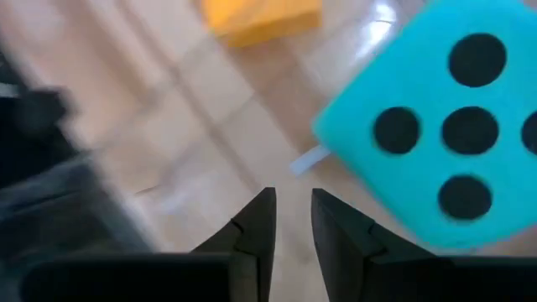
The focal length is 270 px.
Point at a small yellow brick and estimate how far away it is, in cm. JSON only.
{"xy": [247, 21], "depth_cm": 15.3}
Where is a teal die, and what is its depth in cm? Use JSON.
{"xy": [428, 126], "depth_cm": 10.1}
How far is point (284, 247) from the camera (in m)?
0.197
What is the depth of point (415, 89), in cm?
10.1
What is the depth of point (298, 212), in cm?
19.2
